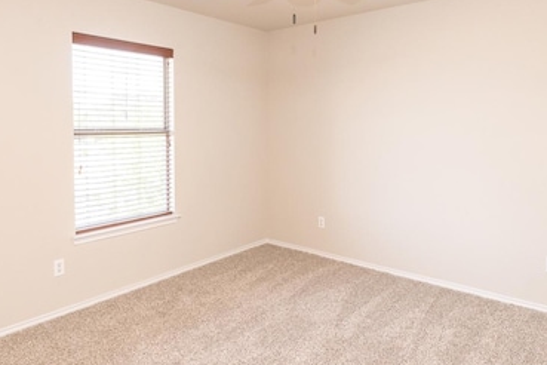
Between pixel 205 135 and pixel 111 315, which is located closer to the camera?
pixel 111 315

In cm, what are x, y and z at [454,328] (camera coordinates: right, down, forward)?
(123, 98, 299)

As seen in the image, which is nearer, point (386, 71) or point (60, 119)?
point (60, 119)

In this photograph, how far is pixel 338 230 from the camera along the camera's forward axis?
14.4 feet

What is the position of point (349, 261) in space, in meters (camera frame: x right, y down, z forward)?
(0.76, 0.79, 4.34)

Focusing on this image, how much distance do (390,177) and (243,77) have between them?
6.13ft

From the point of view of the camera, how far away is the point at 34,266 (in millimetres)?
2986

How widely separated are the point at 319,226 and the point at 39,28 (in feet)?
10.4

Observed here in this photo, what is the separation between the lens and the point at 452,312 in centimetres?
324

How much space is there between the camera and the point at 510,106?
3248 millimetres

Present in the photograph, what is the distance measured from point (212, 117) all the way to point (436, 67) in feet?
7.05

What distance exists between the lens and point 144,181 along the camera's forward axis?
12.2 feet

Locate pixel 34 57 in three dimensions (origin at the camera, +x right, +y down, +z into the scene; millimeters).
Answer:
(-1675, -883, 2810)

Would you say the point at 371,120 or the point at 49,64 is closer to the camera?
the point at 49,64

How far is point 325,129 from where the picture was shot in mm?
4363

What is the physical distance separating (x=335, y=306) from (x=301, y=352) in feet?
2.36

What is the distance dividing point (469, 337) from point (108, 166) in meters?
2.93

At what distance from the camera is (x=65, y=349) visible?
8.79 feet

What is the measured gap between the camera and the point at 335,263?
14.2 ft

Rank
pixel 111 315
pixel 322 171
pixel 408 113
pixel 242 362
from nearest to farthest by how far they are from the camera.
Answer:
pixel 242 362 → pixel 111 315 → pixel 408 113 → pixel 322 171

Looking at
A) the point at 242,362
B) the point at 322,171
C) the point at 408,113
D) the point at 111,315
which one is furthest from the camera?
the point at 322,171

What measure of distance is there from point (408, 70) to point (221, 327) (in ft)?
8.73

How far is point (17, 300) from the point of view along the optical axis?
115 inches
